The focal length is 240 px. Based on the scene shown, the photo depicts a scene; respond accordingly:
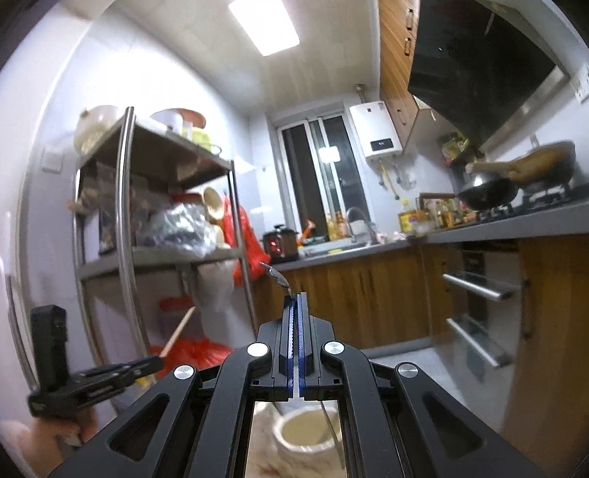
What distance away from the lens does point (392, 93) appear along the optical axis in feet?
4.92

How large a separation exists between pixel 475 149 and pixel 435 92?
43.8cm

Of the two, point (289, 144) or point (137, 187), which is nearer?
point (137, 187)

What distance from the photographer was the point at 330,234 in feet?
7.07

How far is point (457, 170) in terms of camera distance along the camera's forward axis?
1.46 metres

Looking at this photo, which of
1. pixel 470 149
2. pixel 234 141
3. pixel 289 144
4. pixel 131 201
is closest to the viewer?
pixel 131 201

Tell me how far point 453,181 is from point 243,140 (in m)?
1.86

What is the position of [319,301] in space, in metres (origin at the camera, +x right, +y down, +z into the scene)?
(0.165, 0.420, 1.552)

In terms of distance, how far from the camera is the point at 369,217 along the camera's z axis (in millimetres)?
2077

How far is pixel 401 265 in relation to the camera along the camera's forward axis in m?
1.41

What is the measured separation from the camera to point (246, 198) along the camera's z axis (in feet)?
6.27

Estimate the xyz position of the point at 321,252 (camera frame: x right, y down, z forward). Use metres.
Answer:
(0.230, 0.116, 2.022)

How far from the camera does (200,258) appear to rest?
0.65 meters

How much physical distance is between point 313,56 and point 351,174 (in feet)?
3.91

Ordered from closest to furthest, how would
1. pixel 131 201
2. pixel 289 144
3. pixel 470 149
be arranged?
1. pixel 131 201
2. pixel 470 149
3. pixel 289 144

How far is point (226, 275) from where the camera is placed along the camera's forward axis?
1002 mm

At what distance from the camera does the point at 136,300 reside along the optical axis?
415 millimetres

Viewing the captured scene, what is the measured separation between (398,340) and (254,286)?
1.09 metres

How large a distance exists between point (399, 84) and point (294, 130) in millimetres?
1341

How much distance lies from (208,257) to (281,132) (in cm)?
212.9

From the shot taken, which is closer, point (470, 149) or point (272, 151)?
point (470, 149)

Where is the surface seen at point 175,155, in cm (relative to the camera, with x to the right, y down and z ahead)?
(-41.1, -29.2, 70.9)
